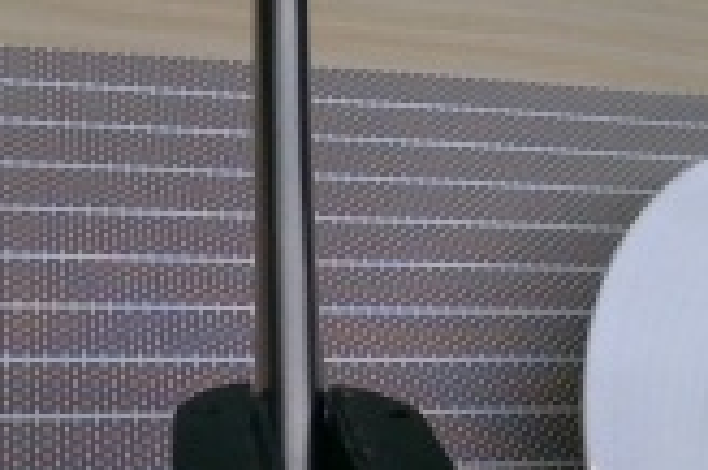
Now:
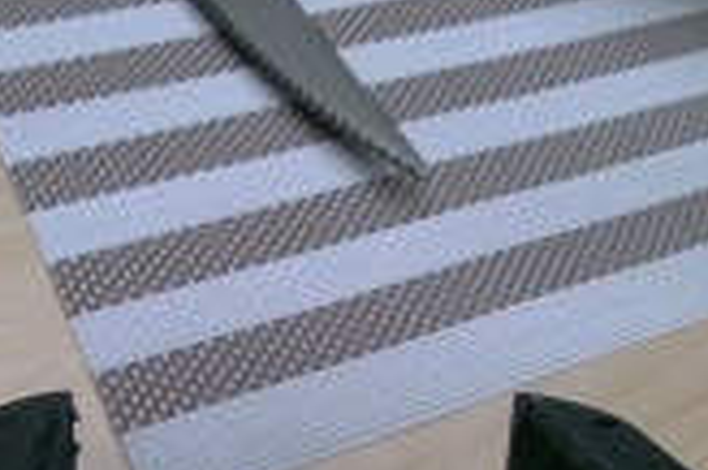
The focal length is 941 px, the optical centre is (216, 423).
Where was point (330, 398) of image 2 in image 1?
out of view
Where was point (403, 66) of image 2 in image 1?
out of view
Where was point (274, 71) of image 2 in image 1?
out of view
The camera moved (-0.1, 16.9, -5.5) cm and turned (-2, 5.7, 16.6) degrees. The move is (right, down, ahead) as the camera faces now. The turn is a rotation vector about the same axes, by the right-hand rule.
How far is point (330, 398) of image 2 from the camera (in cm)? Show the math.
In image 1: out of view, so can't triangulate
Estimated depth ≈ 15.3 cm
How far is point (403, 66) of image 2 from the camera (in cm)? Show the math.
In image 1: out of view, so can't triangulate
Estimated depth ≈ 19.4 cm
